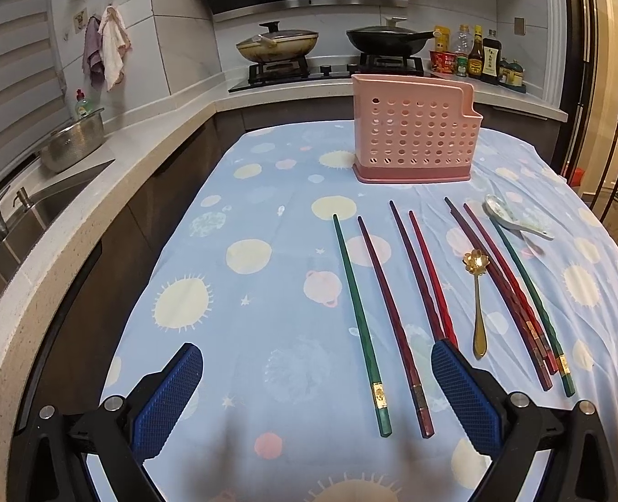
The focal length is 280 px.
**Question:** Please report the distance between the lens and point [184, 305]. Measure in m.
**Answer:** 0.247 meters.

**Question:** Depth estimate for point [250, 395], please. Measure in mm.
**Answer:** 181 millimeters.

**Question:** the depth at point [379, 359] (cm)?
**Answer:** 19.3 centimeters.

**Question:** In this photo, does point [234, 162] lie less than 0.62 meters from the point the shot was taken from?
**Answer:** Yes.

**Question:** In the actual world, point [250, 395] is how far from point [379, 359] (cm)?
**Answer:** 9.9 centimeters.

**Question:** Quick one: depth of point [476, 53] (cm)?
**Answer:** 85.6 centimeters.

